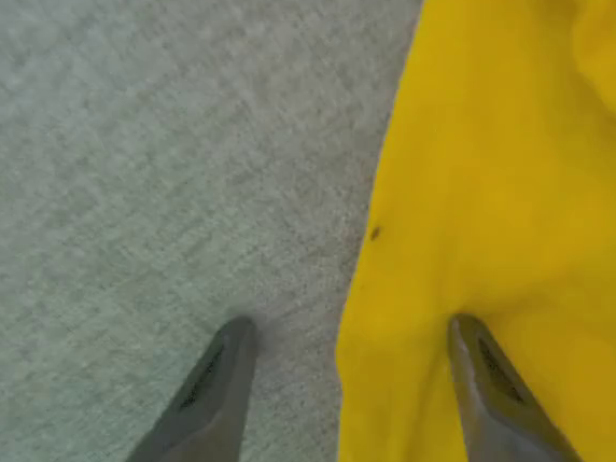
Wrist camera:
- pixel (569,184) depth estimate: 86 mm.
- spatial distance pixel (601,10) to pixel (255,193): 60 mm.
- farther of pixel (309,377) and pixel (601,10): Pixel (309,377).
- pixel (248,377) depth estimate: 89 mm.
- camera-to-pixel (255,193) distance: 88 mm.
